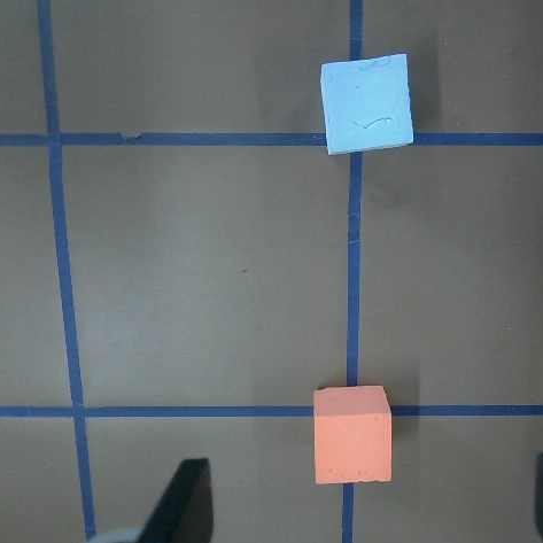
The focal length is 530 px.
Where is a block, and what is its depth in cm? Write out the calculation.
Pixel: (365, 92)
Endpoints: (362, 60), (372, 148)
Size in the image = √((372 - 362)² + (148 - 60)²) = 89 px
Real size ≈ 5.9 cm
Depth = focal length · real size / size in the image = 530 · 5.9 / 89 = 35.1 cm
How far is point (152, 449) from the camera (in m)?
0.480
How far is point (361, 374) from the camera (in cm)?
46.8
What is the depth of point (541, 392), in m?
0.474
